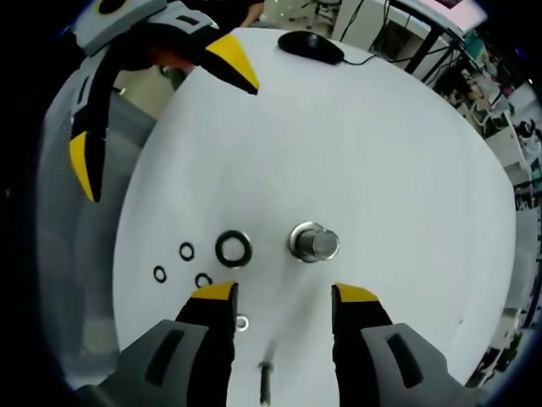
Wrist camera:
Which is at a greater distance from the camera, the large washer at pixel column 233, row 248 or the large bolt at pixel column 313, row 242?
In terms of distance to the camera, between the large washer at pixel column 233, row 248 and the large bolt at pixel column 313, row 242 the larger belongs to the large washer.
How far from the camera would you say the surface at column 379, row 226 is?
The surface at column 379, row 226 lies at roughly 6.7 inches from the camera.
Tell me the distance between the camera and the surface at column 254, row 229.
Along the camera's viewing axis, the surface at column 254, row 229 is 6.6 inches out.
Please report the distance between the lens and the surface at column 251, row 341.
The depth of the surface at column 251, row 341 is 5.8 inches.
Depth reading at the surface at column 301, row 291?
Measured from the camera, the surface at column 301, row 291 is 6.2 inches away.
How far does the surface at column 318, row 358 lie from the point of view of this shot?
Seen from the camera, the surface at column 318, row 358 lies at a depth of 5.7 inches.
distance from camera to the surface at column 245, row 226?
The surface at column 245, row 226 lies at roughly 6.6 inches from the camera.
